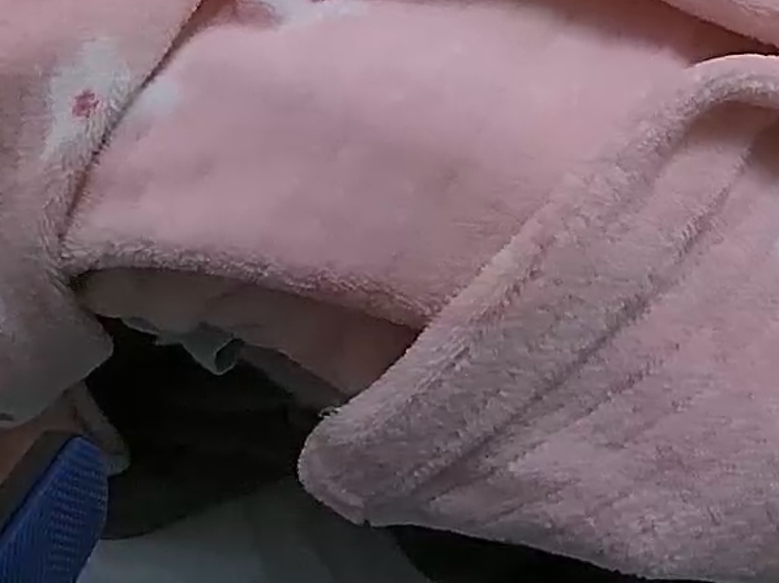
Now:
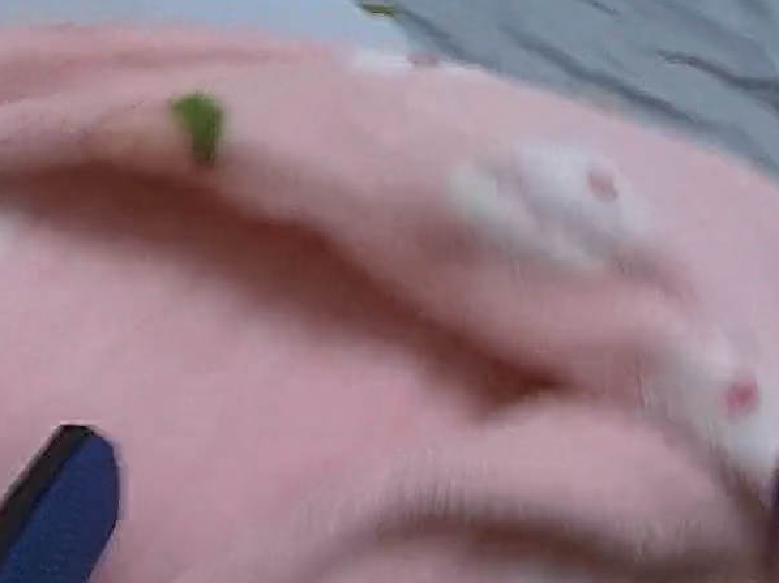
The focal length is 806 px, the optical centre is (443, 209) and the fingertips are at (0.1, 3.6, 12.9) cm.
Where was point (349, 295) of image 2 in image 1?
[625, 9]
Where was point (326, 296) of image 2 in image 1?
[609, 14]
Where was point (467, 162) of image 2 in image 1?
out of view
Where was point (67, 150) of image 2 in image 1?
out of view
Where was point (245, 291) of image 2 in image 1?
[554, 12]
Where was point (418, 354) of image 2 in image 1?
[680, 47]
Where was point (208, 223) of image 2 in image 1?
out of view
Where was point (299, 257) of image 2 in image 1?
out of view
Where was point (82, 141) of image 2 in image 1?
out of view
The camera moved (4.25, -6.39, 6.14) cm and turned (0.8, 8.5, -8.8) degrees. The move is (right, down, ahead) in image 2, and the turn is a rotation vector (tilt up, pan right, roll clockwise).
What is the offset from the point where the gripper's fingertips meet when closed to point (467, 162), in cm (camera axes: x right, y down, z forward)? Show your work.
In image 1: out of view, so can't triangulate
Depth by eye ≈ 14.1 cm
Right of the camera = (x - centre x) * depth / focal length = (467 - 443) * 14.1 / 806 = 0.4 cm
Down from the camera = (y - centre y) * depth / focal length = (162 - 209) * 14.1 / 806 = -0.8 cm
Offset = (right, down, depth) - fingertips = (0.4, -0.8, 14.1) - (0.1, 3.6, 12.9) = (0.3, -4.4, 1.2) cm
Between the fingers? no
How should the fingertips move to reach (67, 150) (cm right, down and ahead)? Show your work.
In image 1: out of view, so can't triangulate
Depth by eye ≈ 14.4 cm
Right of the camera ≈ -7.3 cm
Down from the camera ≈ -1.1 cm
Offset = (right, down, depth) - fingertips = (-7.3, -1.1, 14.4) - (0.1, 3.6, 12.9) = (-7.4, -4.7, 1.5) cm
Between the fingers? no
